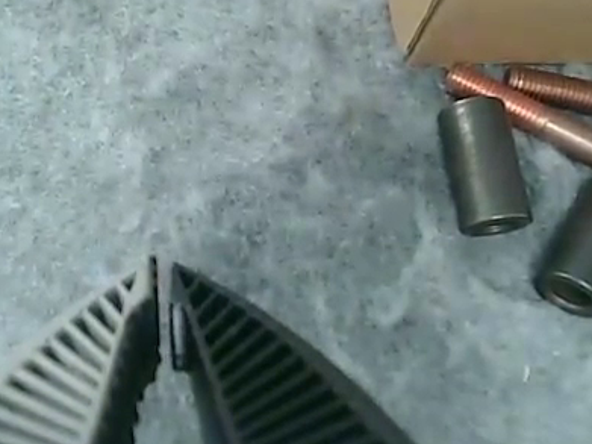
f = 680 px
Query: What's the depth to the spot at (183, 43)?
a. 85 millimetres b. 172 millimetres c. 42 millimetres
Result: b
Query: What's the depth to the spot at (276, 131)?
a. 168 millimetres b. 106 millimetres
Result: a
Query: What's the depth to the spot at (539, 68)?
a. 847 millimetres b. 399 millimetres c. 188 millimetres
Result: c
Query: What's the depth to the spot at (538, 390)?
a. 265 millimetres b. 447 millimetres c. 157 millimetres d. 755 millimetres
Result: c
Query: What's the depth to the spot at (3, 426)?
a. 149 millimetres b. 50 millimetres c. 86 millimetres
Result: c
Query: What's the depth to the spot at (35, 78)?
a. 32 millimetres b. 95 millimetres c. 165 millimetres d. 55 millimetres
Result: c
